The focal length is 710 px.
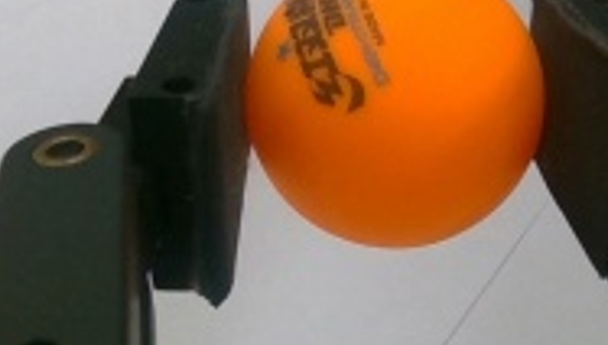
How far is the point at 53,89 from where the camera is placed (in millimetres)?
324

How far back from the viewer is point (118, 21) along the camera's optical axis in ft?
1.164

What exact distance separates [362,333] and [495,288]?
0.058 m

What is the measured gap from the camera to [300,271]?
0.913 feet

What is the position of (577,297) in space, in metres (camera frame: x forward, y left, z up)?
(0.282, -0.109, -0.050)

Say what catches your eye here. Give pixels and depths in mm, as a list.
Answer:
- ball (395, 99): 85 mm

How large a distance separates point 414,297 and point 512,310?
3.8 centimetres

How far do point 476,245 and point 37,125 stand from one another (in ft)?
0.635

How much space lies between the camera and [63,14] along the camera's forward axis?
354mm

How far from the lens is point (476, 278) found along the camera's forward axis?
0.930 feet

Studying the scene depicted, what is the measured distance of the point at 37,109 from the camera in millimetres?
316

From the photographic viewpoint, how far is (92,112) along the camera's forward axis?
0.317m

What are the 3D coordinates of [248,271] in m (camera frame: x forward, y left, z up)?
(0.276, 0.020, -0.037)

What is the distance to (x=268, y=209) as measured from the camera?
0.964ft
